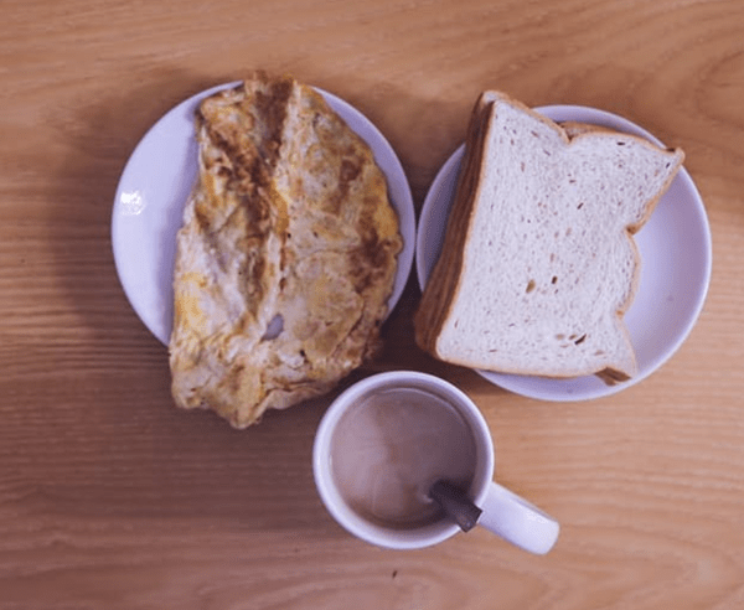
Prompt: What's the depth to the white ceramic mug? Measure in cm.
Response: 58.5

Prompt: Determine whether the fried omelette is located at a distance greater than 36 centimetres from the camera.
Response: yes

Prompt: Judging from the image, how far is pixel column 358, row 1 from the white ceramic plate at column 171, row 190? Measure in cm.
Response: 13.8

